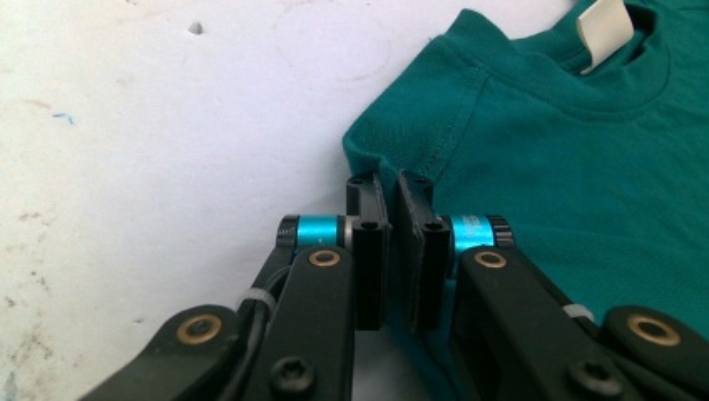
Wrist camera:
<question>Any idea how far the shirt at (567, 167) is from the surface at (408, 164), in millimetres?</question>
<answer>Approximately 55 millimetres</answer>
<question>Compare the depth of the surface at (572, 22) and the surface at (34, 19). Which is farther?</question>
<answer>The surface at (572, 22)</answer>
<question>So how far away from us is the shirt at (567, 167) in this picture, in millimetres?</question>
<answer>Approximately 120 millimetres</answer>
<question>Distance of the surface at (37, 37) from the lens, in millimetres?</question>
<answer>Approximately 128 millimetres</answer>
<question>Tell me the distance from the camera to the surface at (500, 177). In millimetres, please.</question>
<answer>Approximately 112 millimetres</answer>
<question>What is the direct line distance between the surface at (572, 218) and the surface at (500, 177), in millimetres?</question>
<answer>Approximately 24 millimetres</answer>
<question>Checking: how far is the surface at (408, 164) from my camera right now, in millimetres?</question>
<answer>Approximately 110 millimetres</answer>
